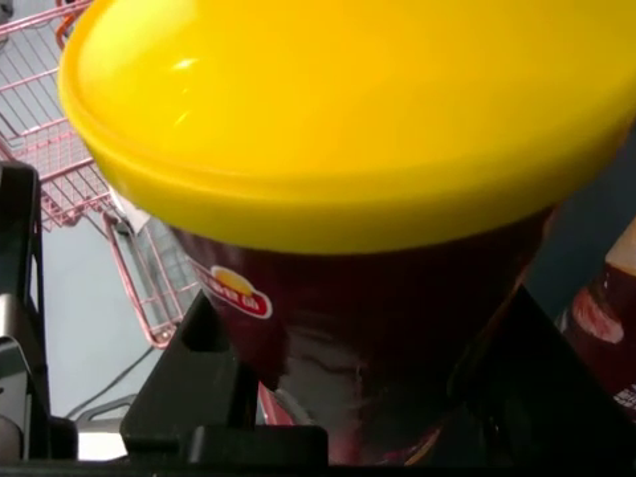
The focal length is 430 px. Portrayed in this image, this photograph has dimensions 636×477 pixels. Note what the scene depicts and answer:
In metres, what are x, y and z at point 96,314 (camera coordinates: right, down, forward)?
(-0.706, 0.243, 1.374)

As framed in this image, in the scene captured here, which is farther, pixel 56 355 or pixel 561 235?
pixel 56 355

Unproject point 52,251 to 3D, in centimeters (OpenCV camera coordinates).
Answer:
(-92.5, 4.4, 150.2)

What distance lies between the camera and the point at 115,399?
3.931 feet

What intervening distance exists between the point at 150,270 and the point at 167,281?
9.4cm

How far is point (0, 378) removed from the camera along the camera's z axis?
0.414 meters

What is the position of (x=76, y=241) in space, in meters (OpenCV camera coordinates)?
(-0.839, 0.012, 1.499)

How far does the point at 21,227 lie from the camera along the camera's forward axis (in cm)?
49.3

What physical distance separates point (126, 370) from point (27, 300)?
88.5 centimetres

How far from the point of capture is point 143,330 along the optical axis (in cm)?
120.2

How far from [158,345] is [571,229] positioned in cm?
112.0

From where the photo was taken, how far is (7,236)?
483mm

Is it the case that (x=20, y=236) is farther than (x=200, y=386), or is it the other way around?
(x=20, y=236)

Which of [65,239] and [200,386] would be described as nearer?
[200,386]

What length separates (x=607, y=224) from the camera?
0.907 feet

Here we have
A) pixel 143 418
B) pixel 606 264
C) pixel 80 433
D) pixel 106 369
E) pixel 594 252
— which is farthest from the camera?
pixel 106 369

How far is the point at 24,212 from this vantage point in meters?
0.507

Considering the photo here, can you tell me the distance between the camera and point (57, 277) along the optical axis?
147.0 cm

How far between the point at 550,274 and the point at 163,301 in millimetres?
1159

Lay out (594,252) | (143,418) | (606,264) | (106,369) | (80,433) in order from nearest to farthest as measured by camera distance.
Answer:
(143,418) < (606,264) < (594,252) < (80,433) < (106,369)

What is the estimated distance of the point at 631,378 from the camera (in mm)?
180

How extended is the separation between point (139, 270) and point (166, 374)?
138.2cm

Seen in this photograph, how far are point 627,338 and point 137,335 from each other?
1.338 m
